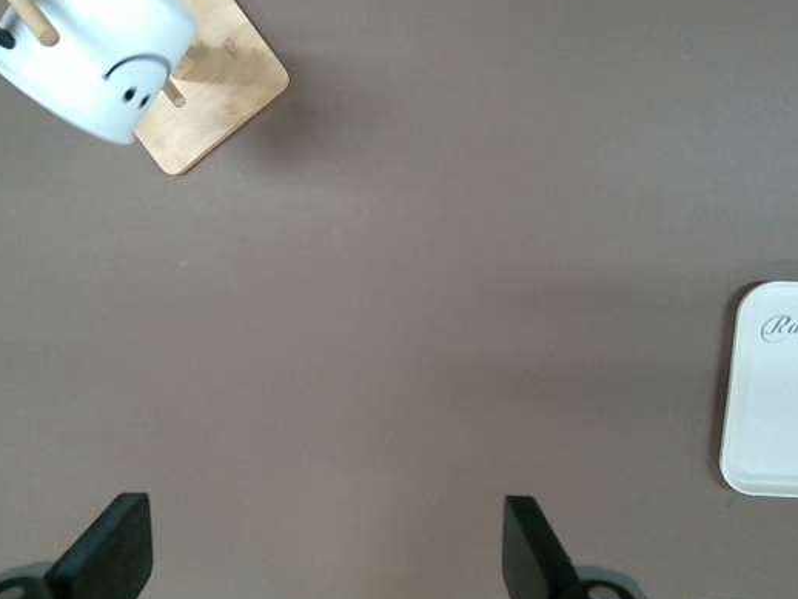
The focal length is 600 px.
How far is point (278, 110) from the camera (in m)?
0.600
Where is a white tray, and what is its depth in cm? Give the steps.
Location: (789, 402)
Edge pixels: (787, 282), (787, 495)
Apparent size = 495 - 282 = 213 px
Actual size ≈ 22.0 cm
Distance from the camera = focal length × actual size / apparent size = 600 × 22.0 / 213 = 62.0 cm
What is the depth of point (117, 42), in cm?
32.4
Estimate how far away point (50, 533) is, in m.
0.691
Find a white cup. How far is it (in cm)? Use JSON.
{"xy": [125, 33], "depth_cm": 32.4}
